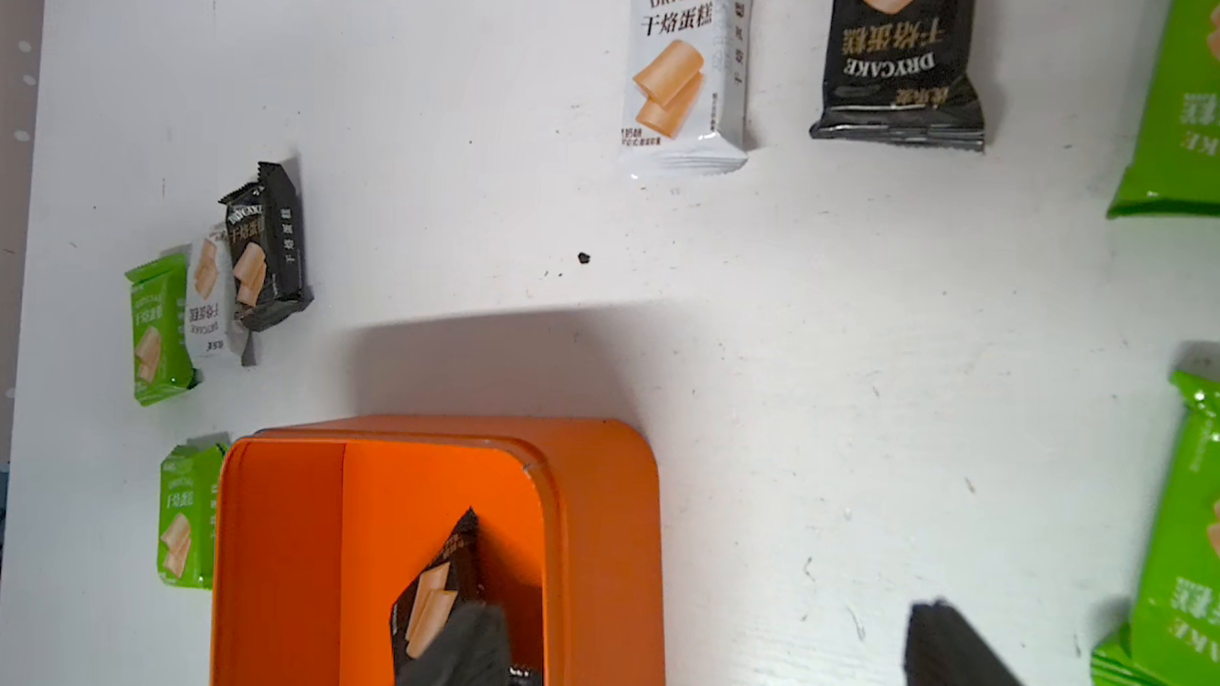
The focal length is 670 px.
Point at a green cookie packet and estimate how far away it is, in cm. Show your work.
Position in the image: (161, 359)
Edges: (156, 260), (166, 398)
Size in pixels = sqrt((166 - 156)**2 + (398 - 260)**2) = 138 px
True size ~ 8.0 cm
Depth = focal length * true size / size in pixels = 670 * 8.0 / 138 = 38.8 cm
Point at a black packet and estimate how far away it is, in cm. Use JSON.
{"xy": [899, 94], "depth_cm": 20.1}
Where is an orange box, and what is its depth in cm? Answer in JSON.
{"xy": [341, 501], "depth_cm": 32.9}
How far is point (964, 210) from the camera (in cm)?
20.4
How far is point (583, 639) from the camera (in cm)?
20.1
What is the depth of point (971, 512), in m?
0.196
